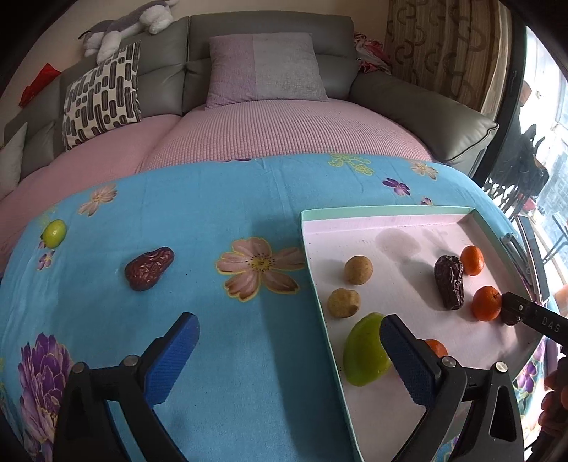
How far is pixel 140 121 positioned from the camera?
1.779ft

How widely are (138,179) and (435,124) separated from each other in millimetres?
730

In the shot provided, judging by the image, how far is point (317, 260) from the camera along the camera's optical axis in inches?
8.06

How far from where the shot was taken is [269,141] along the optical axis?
0.383 meters

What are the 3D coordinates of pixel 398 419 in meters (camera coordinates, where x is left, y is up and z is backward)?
(-0.085, -0.129, -0.114)

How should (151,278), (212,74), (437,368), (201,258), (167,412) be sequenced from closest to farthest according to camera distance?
(437,368) → (167,412) → (151,278) → (201,258) → (212,74)

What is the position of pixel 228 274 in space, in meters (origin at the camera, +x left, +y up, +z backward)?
(0.054, -0.022, -0.194)

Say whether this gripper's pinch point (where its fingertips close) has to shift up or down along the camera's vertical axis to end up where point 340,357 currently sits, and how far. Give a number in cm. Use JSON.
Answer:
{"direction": "down", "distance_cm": 4.6}

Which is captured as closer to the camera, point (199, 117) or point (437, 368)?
point (437, 368)

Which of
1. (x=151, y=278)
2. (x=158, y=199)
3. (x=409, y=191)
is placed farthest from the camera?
(x=409, y=191)

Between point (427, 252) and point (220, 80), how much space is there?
28.66 inches

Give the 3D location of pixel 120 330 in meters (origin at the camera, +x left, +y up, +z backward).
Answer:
(0.152, -0.072, -0.145)

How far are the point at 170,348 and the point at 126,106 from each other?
86.0cm

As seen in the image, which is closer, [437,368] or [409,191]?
[437,368]

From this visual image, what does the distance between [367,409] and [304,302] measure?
0.338 ft

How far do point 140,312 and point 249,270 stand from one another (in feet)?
0.371

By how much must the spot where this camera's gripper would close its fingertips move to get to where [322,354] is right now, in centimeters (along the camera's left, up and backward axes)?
(-2.6, -4.4, -2.0)

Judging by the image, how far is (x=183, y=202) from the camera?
0.831 ft

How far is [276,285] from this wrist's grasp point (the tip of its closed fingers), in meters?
0.060

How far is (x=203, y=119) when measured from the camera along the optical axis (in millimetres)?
471

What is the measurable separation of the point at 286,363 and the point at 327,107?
0.663 m

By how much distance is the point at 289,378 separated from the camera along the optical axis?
13.8cm

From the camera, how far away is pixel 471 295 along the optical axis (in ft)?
0.594

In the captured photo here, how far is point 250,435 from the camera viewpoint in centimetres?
10.8

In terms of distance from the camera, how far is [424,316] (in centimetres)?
16.9

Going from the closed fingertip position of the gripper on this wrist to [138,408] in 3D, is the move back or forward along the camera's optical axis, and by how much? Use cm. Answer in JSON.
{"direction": "back", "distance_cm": 9.0}

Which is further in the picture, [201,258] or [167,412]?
[201,258]
